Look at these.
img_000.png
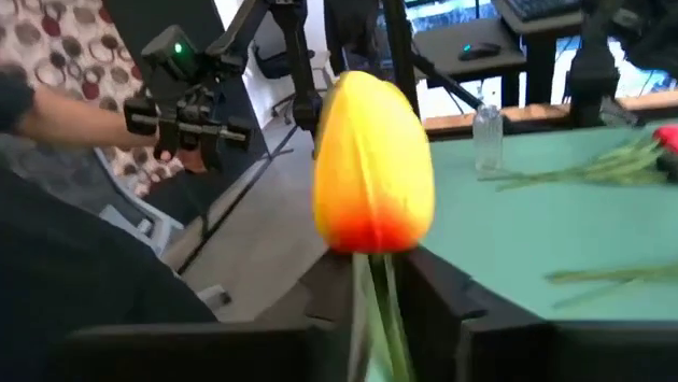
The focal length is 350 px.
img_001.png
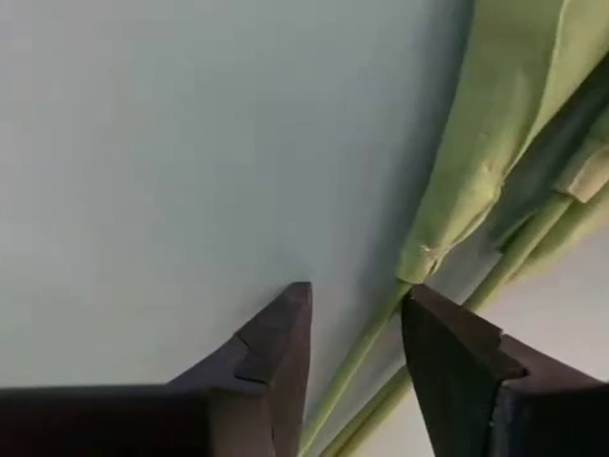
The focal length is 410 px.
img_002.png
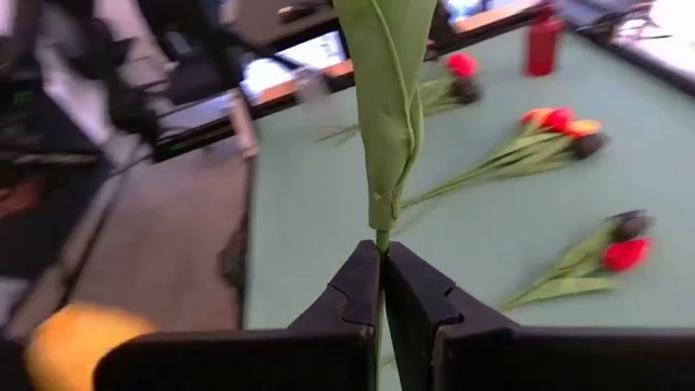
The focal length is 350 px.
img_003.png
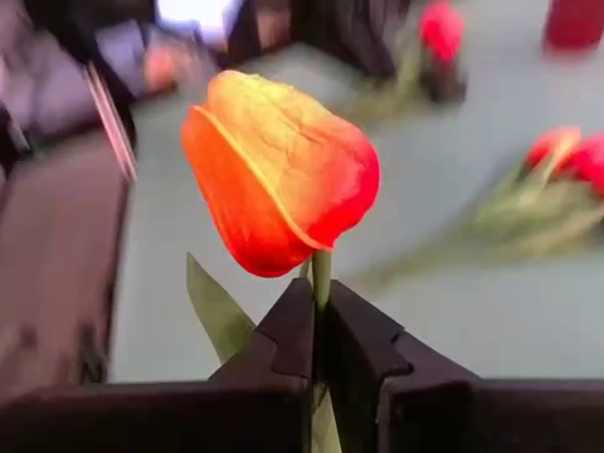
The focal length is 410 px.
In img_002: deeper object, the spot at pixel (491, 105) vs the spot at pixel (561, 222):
the spot at pixel (491, 105)
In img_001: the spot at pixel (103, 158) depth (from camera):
83 mm
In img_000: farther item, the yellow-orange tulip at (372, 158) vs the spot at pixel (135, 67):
the spot at pixel (135, 67)
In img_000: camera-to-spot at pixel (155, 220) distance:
1445 mm
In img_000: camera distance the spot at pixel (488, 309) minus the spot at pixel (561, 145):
-642 mm
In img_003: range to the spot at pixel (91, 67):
582 mm
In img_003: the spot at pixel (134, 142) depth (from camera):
647 mm
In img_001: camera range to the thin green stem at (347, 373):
106 mm
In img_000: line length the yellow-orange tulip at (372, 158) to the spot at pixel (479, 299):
40 mm
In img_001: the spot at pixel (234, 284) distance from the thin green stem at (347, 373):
38 mm
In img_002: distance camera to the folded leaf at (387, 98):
95 mm
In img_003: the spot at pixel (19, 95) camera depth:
2765 mm
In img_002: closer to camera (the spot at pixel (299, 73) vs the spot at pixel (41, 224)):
the spot at pixel (299, 73)
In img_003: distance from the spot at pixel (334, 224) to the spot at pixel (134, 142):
639 mm
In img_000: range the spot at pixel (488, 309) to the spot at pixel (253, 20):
742 mm
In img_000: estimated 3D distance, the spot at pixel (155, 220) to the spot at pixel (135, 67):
1120 mm
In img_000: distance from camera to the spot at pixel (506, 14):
1139 mm
